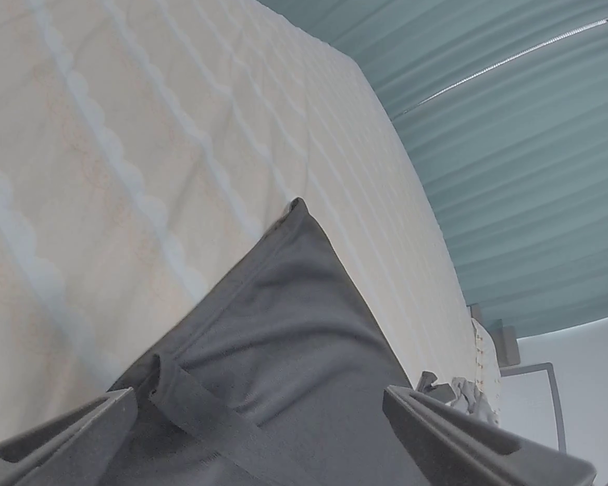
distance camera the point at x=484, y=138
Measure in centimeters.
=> around 132.1 cm
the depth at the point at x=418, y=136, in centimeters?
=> around 146.2 cm
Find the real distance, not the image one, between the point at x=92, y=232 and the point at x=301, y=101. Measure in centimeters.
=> around 39.9 cm
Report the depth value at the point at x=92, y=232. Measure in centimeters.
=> around 12.2 cm
